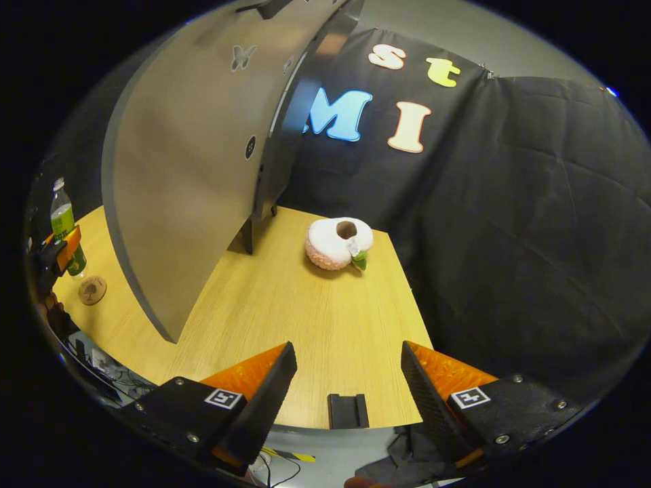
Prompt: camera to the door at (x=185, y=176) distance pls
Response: around 13.6 cm

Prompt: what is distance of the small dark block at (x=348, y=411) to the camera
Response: around 20.0 cm

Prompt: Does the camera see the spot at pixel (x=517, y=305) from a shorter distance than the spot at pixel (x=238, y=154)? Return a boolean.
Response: false

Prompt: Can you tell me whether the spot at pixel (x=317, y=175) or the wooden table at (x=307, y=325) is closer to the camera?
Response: the wooden table at (x=307, y=325)

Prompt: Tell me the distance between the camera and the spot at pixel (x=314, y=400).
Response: around 21.8 cm

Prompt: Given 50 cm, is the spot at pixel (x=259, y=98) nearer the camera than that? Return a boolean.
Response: true

